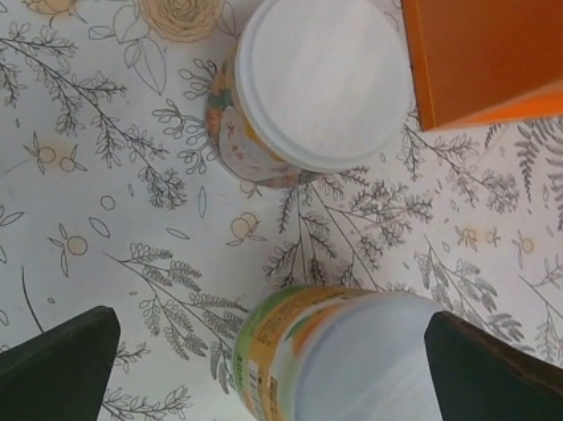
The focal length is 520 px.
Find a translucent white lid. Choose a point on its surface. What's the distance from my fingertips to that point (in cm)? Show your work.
Where the fingertips would meet: at (265, 327), depth ~ 14.9 cm
Translucent white lid: at (323, 69), depth ~ 17.6 cm
Forward = object depth - fingertip depth = 17.6 - 14.9 = 2.7 cm
Right of the fingertips ~ 1.9 cm
Down from the fingertips ~ -8.5 cm
Total distance = sqrt(forward**2 + right**2 + down**2) = sqrt(2.7**2 + 1.9**2 + (-8.5)**2) = 9.1 cm
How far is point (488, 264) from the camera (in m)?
0.291
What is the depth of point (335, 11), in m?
0.177
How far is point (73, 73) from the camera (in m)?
0.219
